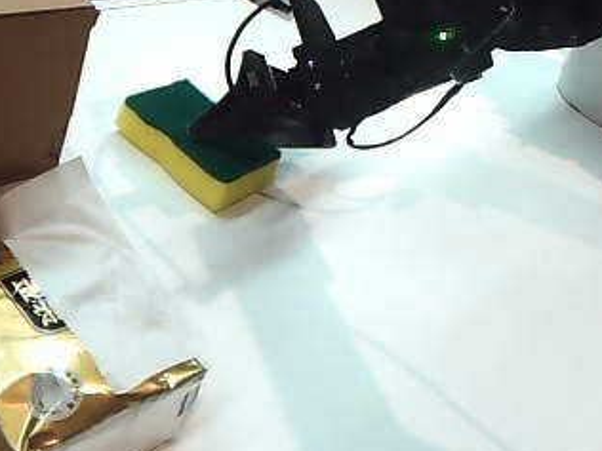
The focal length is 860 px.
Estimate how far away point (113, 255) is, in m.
0.450
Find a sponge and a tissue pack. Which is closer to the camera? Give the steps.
Sponge: pixel (220, 176), depth ≈ 58.9 cm
Tissue pack: pixel (16, 396), depth ≈ 36.8 cm
Comparison: 36.8 < 58.9
Closer to the camera: tissue pack
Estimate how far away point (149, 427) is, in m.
0.414
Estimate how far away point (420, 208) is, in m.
0.706
